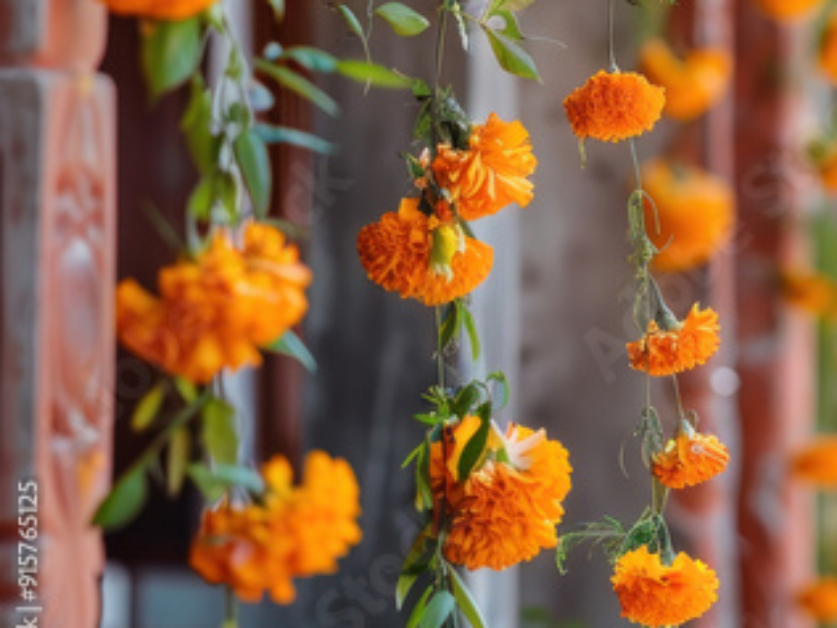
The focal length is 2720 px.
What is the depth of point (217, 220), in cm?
129.2
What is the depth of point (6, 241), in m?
1.288
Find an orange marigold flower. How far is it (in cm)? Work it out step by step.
Location: (215, 304)
Endpoints: (128, 346), (304, 267)
Span in the image = sqrt((304 - 128)^2 + (346 - 267)^2) = 193 px
True span: about 9.0 cm
Distance = focal length * true span / span in the image = 2720 * 9.0 / 193 = 126.8 cm
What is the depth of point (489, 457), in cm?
131.5
